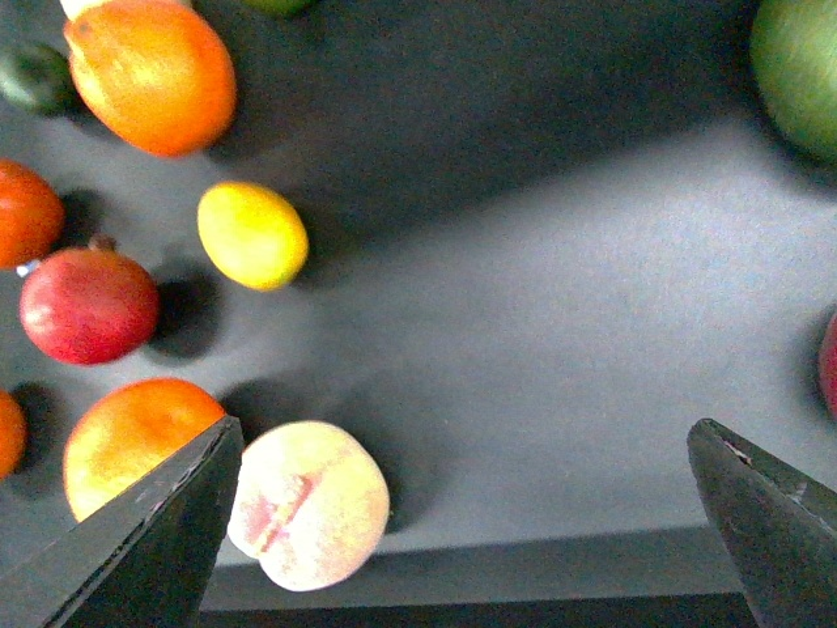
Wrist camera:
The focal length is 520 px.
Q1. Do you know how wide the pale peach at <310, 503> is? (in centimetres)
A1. roughly 8 centimetres

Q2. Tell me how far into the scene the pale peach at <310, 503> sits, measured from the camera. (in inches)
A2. roughly 10 inches

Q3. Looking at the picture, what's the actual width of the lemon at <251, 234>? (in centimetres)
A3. roughly 7 centimetres

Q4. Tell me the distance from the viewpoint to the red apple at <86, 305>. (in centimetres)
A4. roughly 33 centimetres

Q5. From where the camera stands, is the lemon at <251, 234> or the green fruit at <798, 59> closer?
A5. the green fruit

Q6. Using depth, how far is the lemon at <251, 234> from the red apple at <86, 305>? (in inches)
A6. roughly 5 inches

